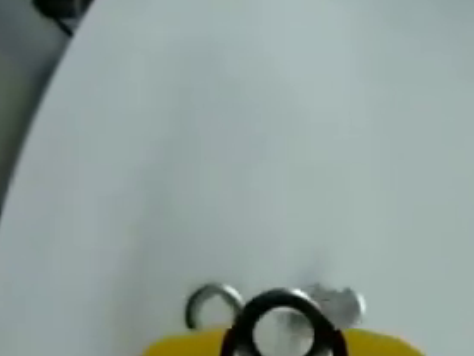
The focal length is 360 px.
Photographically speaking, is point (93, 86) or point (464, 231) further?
point (93, 86)

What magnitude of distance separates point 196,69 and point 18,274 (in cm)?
18.9

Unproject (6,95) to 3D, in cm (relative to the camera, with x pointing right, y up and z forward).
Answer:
(-18.2, 6.2, 23.8)

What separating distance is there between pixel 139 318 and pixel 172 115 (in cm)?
13.2

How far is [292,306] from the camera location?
0.415ft

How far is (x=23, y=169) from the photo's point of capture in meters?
0.23

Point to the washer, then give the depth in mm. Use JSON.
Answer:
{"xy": [280, 334], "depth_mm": 194}

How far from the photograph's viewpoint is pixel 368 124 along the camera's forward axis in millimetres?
244

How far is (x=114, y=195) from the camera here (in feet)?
0.72

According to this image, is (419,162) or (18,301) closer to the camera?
(18,301)

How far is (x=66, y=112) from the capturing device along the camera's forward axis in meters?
0.24

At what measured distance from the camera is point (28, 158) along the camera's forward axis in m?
0.23

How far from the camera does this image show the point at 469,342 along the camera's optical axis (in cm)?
18.9

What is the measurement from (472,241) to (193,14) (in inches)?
10.92

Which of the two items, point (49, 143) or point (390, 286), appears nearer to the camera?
point (390, 286)

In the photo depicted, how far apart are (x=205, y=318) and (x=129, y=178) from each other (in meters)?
0.10

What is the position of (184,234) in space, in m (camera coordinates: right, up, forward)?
(-0.031, -0.034, 0.213)

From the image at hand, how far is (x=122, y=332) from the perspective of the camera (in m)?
0.19
